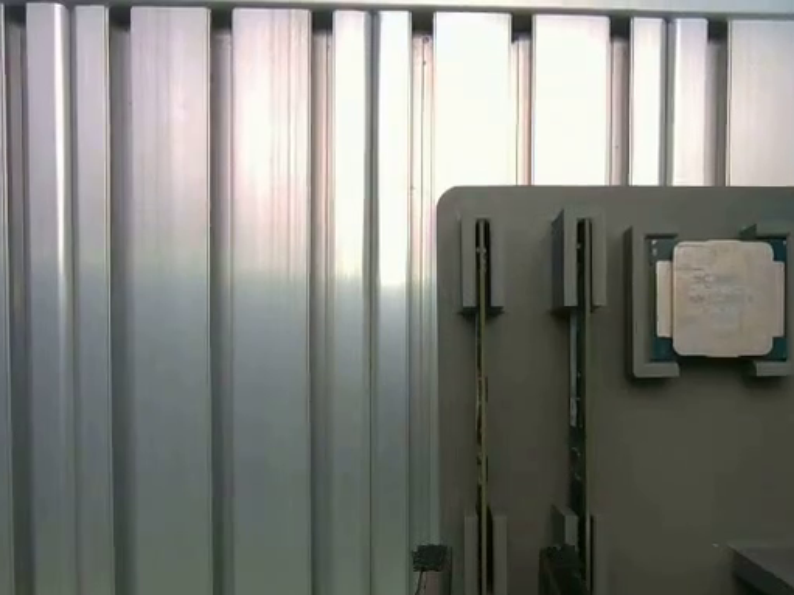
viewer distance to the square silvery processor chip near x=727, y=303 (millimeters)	228
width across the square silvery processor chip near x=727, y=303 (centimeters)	4.3
